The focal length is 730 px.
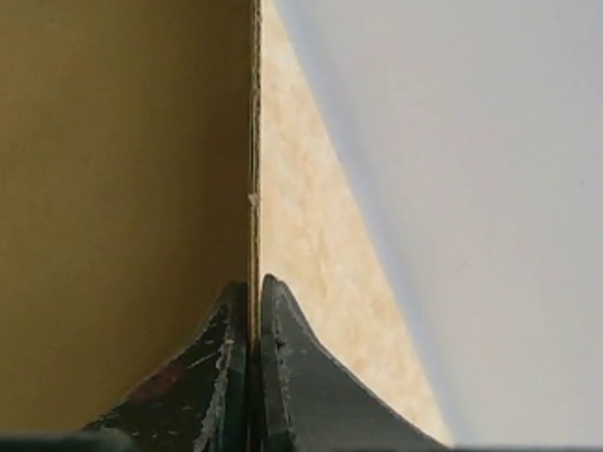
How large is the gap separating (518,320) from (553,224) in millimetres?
101

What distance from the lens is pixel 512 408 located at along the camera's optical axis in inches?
25.80

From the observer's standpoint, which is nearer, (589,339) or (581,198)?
(581,198)

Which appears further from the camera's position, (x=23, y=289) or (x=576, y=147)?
(x=576, y=147)

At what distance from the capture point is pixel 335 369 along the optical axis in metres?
0.099

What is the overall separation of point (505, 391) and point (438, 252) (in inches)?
5.90

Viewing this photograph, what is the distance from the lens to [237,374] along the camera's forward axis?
9.8 centimetres

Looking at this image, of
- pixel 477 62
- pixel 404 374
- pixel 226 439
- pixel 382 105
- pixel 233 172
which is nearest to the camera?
pixel 226 439

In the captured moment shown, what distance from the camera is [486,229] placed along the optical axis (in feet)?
1.841

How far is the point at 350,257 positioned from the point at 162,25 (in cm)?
37.8

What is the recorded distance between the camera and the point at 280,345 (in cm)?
10.7

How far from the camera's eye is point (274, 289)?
137 mm

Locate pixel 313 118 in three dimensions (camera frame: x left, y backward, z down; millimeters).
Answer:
(-9, -539, -80)

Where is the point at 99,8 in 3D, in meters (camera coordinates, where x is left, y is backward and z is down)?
(0.059, -0.210, -0.064)

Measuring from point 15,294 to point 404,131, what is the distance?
387 mm

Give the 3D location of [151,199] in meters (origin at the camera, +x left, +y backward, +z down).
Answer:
(0.041, -0.198, -0.007)

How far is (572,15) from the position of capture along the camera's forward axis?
1.464 feet

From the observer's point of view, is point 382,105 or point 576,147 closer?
point 576,147

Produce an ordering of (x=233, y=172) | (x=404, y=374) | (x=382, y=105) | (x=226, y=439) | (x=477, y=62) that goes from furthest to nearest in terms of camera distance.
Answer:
(x=404, y=374), (x=382, y=105), (x=477, y=62), (x=233, y=172), (x=226, y=439)

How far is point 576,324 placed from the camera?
574 mm

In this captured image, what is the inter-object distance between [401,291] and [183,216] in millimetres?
449

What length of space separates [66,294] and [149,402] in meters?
0.123

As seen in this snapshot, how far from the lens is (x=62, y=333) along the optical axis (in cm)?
19.9
